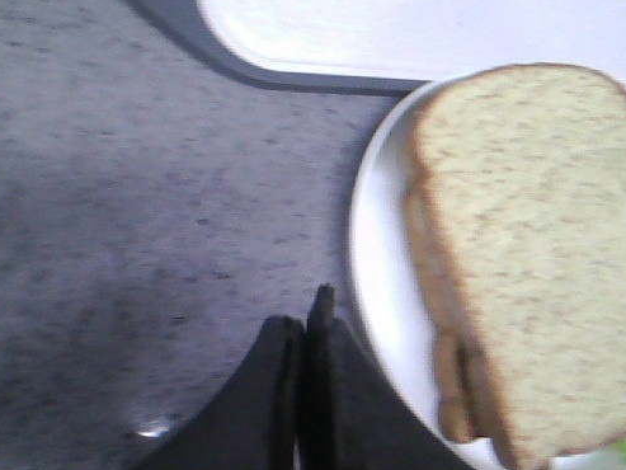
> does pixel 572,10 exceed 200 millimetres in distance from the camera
yes
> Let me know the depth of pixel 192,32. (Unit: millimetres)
approximately 241 millimetres
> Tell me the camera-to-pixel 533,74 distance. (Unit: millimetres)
approximately 253 millimetres
